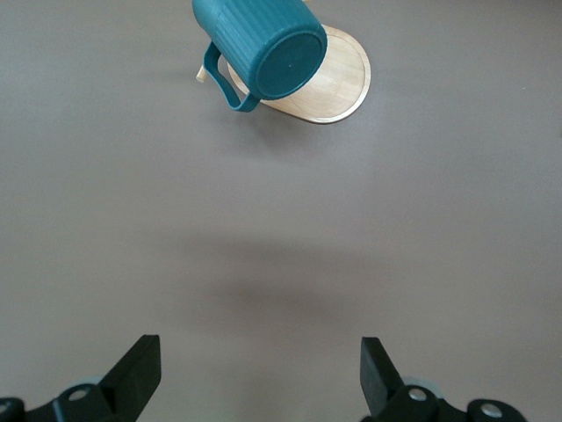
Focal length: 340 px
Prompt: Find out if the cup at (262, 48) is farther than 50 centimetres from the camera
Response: No.

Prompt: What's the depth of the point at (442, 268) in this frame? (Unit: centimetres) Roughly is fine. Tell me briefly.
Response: The camera sees the point at (442, 268) at a depth of 54 centimetres.

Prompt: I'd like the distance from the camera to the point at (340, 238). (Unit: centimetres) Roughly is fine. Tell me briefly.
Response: Looking through the camera, the point at (340, 238) is about 54 centimetres away.

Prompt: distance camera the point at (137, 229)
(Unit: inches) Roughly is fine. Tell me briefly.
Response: Relative to the camera, the point at (137, 229) sits at a depth of 22 inches.

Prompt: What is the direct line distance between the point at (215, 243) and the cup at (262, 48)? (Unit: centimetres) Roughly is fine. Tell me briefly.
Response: Between the point at (215, 243) and the cup at (262, 48), the distance is 36 centimetres.

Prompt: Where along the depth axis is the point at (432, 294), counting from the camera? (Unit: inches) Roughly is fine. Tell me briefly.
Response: Seen from the camera, the point at (432, 294) lies at a depth of 22 inches.

